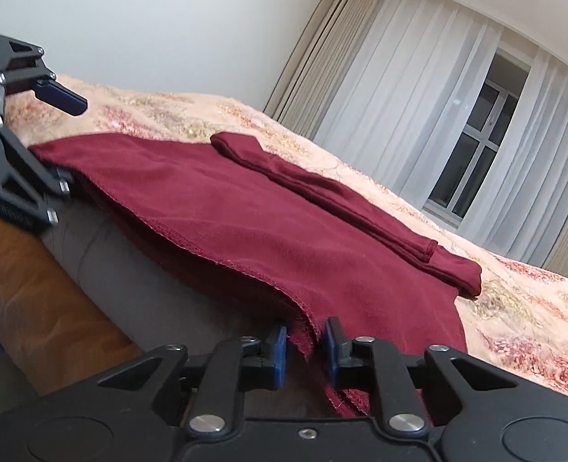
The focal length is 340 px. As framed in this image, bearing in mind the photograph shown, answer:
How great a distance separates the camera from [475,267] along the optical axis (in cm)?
45.7

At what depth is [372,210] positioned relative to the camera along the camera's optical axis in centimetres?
51.6

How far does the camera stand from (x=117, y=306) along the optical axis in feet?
0.661

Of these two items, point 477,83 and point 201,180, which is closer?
point 201,180

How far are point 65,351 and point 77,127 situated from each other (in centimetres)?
23.2

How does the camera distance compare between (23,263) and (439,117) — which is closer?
(23,263)

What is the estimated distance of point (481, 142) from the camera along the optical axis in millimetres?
3108

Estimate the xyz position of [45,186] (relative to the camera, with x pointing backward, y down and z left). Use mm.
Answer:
(-164, -27, 141)

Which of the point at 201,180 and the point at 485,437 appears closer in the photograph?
the point at 485,437

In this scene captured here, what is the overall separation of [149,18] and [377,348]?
195.9cm

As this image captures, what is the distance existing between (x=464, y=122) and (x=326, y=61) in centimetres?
133.5

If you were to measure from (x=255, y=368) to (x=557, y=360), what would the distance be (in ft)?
1.362

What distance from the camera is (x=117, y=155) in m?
0.272

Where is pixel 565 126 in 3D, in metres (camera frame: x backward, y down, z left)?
(-2.121, -0.956, -2.438)

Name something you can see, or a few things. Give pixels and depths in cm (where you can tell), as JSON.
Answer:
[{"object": "bed", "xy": [554, 340]}, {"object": "maroon garment", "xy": [258, 221]}, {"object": "folded-over sleeve strip", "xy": [331, 198], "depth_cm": 47.3}]

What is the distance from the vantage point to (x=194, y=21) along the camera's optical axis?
1746mm

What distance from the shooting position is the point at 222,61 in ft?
7.190

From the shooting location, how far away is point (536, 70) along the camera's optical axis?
2.151 m
